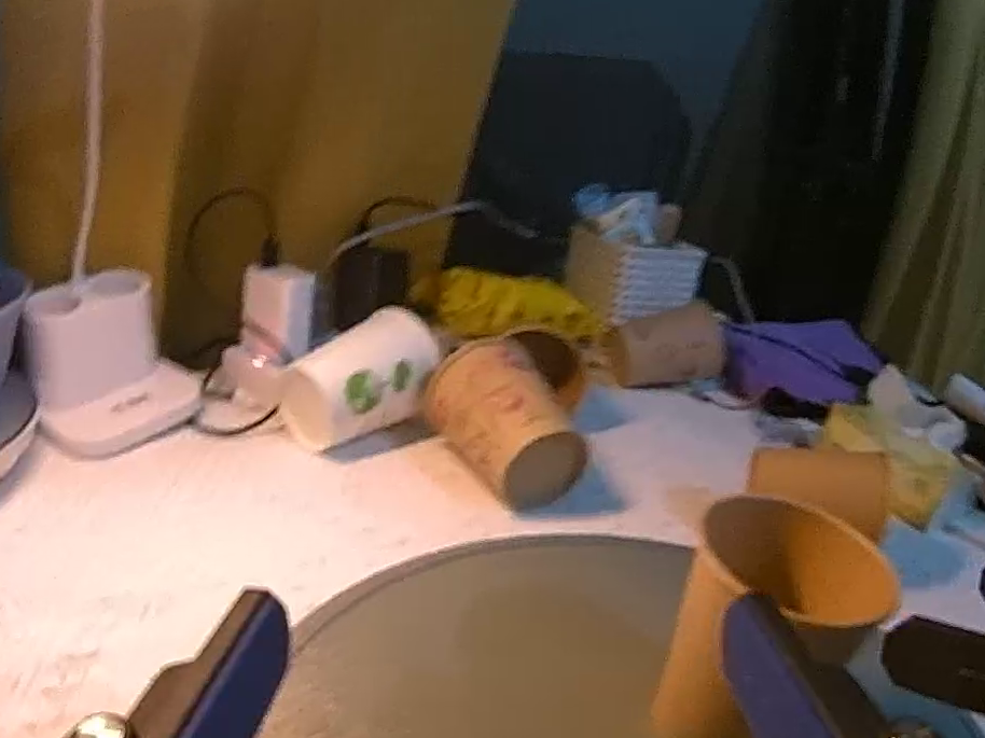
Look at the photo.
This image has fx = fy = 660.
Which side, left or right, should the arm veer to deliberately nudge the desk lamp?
left
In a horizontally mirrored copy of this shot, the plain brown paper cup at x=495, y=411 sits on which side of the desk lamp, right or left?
left
